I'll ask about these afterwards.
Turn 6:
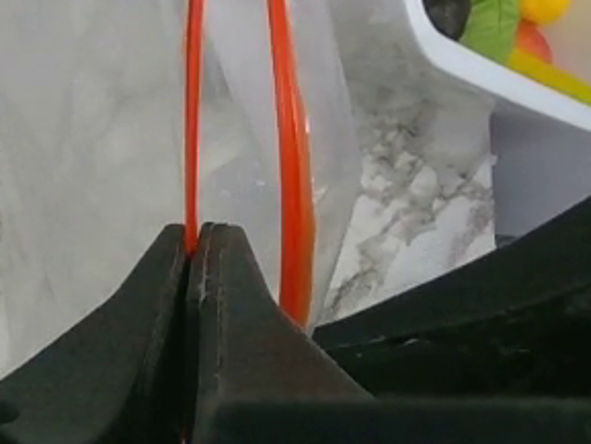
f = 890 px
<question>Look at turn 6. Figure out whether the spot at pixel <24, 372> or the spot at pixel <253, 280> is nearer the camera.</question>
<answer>the spot at pixel <24, 372></answer>
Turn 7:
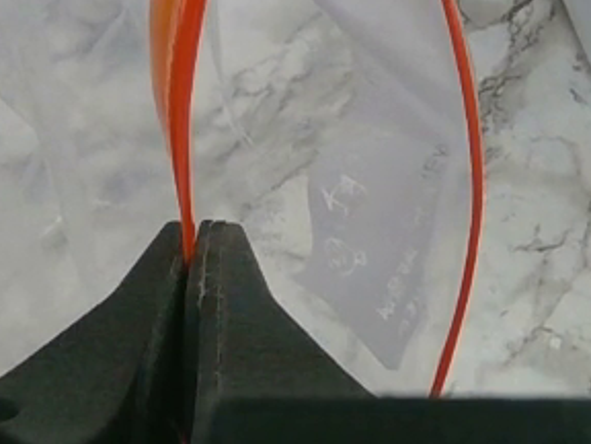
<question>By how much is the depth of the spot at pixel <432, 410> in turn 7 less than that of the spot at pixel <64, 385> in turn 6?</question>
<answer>0.046 m</answer>
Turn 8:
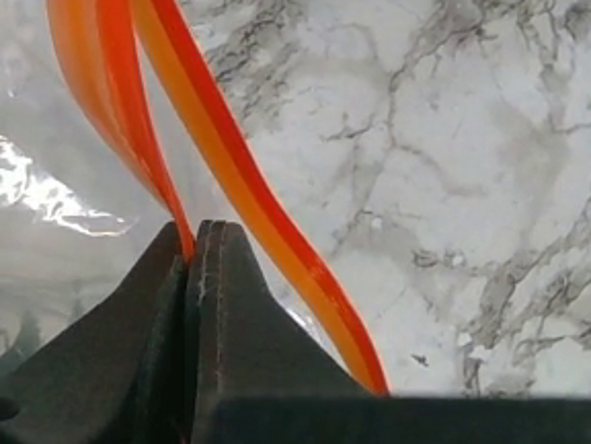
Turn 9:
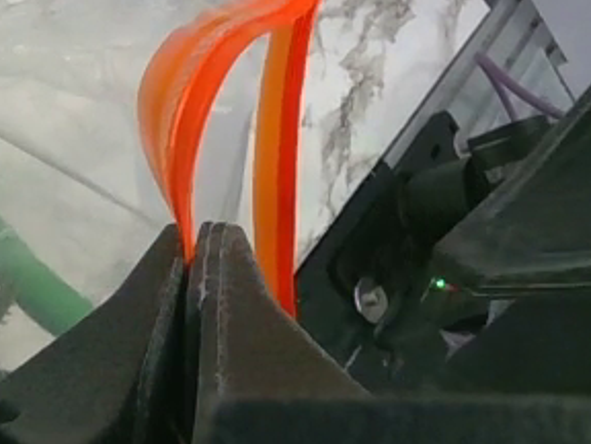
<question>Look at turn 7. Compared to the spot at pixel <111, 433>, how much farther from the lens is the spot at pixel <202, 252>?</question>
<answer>about 0.061 m</answer>
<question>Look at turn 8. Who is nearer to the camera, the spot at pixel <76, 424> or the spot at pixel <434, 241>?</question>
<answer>the spot at pixel <76, 424></answer>
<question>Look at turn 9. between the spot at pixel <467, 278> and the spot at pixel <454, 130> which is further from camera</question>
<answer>the spot at pixel <454, 130></answer>
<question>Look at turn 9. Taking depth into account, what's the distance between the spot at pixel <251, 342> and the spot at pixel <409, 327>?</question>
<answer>about 0.520 m</answer>
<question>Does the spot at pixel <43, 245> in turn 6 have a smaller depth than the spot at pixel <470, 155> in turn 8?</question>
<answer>yes</answer>
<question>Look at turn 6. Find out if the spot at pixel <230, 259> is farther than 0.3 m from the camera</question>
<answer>no</answer>
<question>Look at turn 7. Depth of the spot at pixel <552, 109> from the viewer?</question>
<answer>about 0.462 m</answer>
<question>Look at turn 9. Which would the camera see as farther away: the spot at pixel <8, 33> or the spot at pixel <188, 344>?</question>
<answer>the spot at pixel <8, 33></answer>
